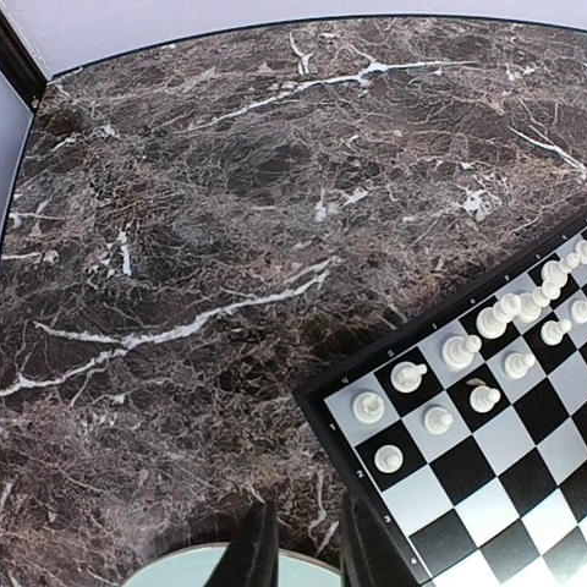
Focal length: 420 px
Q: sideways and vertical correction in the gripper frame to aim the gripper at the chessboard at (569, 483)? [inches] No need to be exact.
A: Shift 7 in right and 4 in down.
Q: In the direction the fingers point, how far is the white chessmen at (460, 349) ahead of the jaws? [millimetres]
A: About 126 mm.
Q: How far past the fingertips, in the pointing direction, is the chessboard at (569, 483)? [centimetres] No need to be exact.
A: 8 cm along the approach axis.
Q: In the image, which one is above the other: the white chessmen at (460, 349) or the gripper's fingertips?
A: In the image, the white chessmen at (460, 349) is above the gripper's fingertips.
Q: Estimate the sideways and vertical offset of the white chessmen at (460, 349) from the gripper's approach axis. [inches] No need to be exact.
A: Shift 3 in right and 1 in down.
